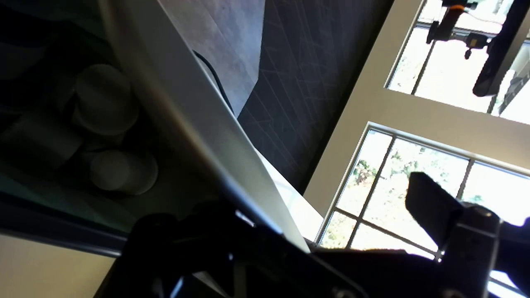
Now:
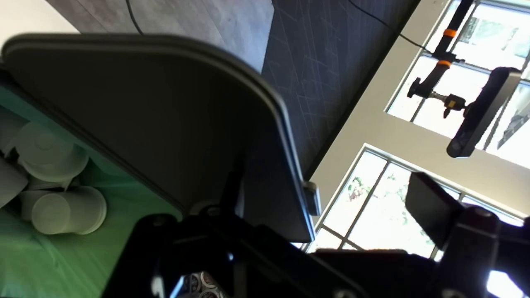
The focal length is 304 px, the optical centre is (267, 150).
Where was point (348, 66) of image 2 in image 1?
[343, 46]
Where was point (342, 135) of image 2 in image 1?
[345, 116]
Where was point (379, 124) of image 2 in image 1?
[381, 101]
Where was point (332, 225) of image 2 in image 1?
[345, 208]
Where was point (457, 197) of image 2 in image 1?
[466, 165]
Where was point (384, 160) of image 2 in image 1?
[390, 136]
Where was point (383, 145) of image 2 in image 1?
[387, 122]
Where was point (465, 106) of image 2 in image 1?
[488, 42]
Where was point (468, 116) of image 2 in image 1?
[493, 51]
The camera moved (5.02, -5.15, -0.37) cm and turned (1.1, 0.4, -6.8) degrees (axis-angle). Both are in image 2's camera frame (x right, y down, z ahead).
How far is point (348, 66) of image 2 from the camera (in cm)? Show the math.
In image 1: (343, 46)
Lens distortion: small
With the camera's turn undone = (343, 46) rotated by (-1.1, -0.4, 6.8) degrees = (352, 62)
Shift in x = 352 - 348 = 4 px, too small to triangulate
Depth: about 358.0 cm
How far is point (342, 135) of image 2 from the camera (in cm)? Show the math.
In image 1: (345, 116)
Lens distortion: small
With the camera's turn undone = (345, 116) rotated by (-1.1, -0.4, 6.8) degrees = (346, 131)
Shift in x = 346 - 342 = 4 px, too small to triangulate
Depth: about 428.7 cm
